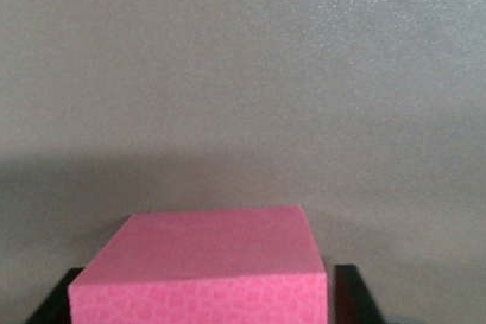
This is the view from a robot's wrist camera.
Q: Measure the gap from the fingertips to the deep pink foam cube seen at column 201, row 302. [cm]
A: 6.0
